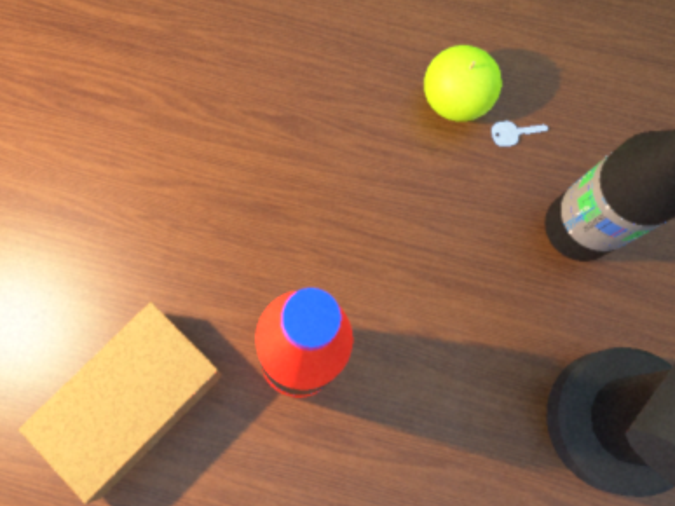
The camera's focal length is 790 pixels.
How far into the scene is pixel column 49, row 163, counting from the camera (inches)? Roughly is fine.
25
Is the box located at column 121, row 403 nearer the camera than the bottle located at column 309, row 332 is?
No
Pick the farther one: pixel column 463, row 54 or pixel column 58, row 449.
pixel column 463, row 54
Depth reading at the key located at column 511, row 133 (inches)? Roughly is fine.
27
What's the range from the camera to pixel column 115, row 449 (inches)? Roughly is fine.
22
